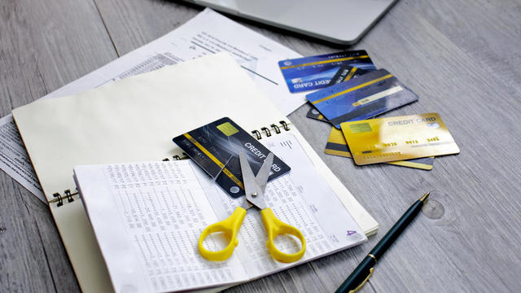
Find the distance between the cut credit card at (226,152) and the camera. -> approx. 0.50 m
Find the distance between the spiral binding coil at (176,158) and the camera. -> approx. 0.50 m
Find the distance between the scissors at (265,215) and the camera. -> approx. 0.46 m
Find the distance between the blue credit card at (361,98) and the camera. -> approx. 0.57 m
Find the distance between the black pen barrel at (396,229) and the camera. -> approx. 0.47 m
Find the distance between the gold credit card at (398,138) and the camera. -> approx. 0.53 m
